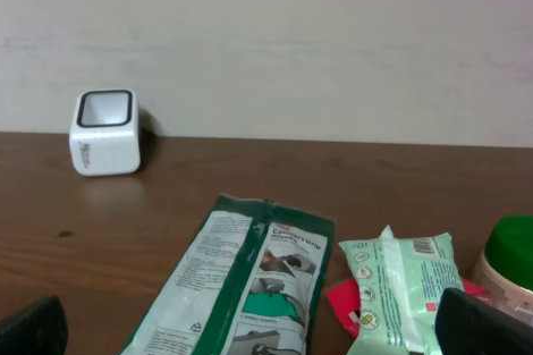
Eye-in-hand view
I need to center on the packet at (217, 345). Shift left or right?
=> Left.
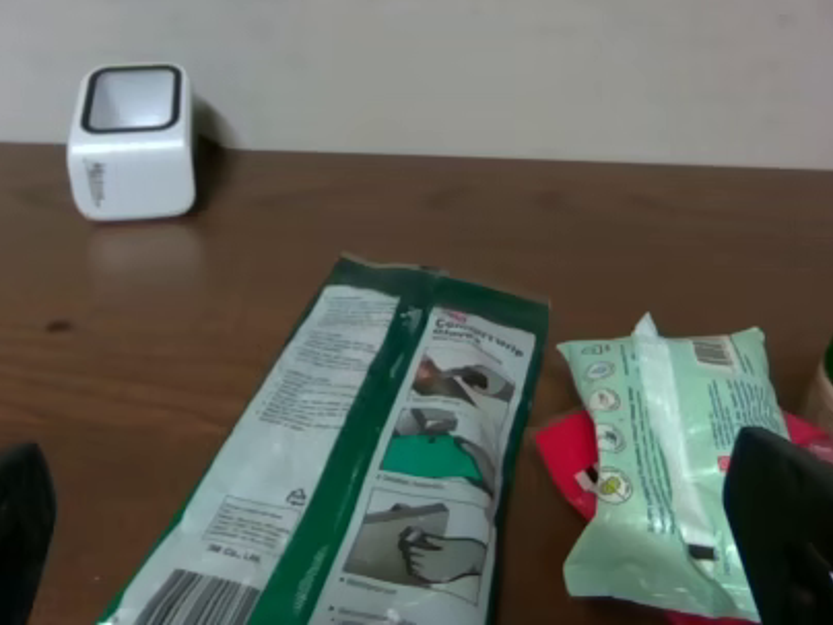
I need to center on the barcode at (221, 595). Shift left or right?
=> Left.
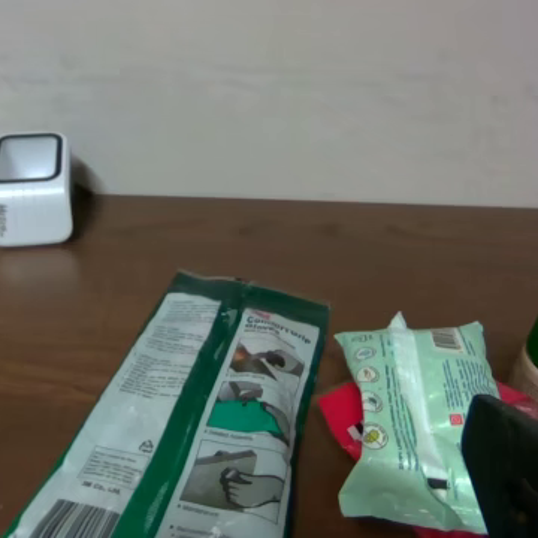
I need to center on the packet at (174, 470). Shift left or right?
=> Left.
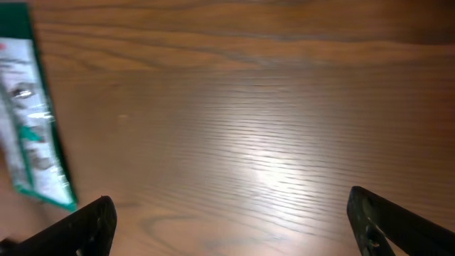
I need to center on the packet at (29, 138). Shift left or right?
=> Left.
